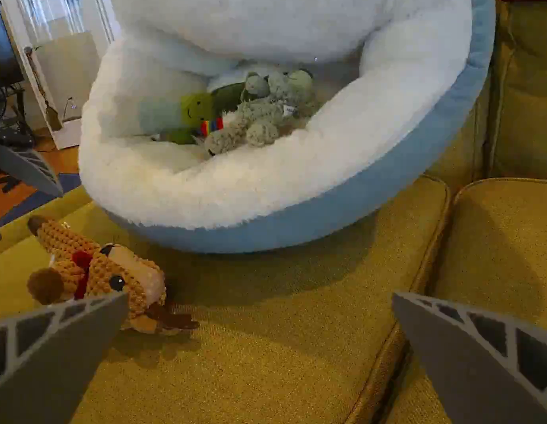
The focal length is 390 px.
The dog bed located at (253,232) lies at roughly 32.7cm from the camera.
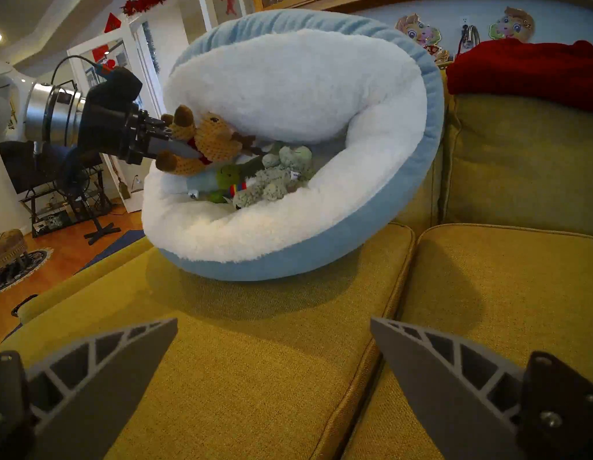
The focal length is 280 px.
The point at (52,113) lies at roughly 27.3cm from the camera.
